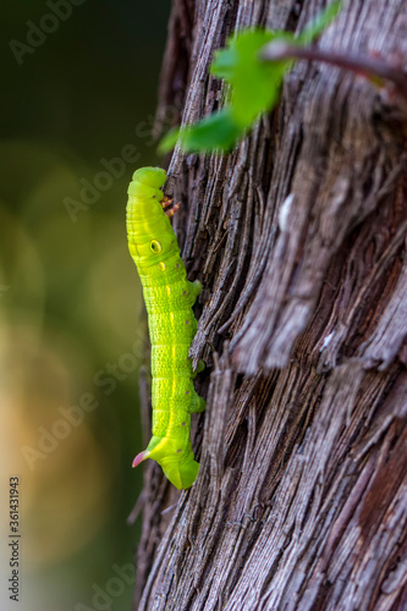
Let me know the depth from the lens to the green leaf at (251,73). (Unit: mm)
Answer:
169mm
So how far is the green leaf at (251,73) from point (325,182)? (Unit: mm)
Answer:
33mm
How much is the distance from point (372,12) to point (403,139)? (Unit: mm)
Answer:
28mm
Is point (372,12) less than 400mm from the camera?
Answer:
yes
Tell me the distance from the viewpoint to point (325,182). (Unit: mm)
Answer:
191mm
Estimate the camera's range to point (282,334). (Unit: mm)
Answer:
193mm
